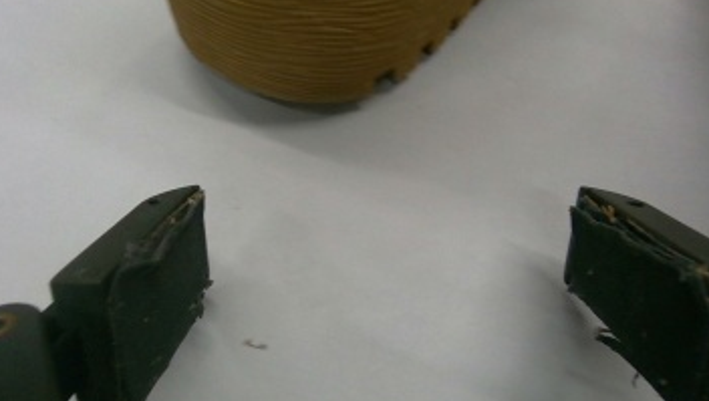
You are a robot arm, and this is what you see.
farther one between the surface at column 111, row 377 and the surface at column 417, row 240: The surface at column 417, row 240.
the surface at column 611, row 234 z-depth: 0.077 meters.
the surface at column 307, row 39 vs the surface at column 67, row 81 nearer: The surface at column 307, row 39.
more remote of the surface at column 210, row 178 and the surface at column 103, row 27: The surface at column 103, row 27.
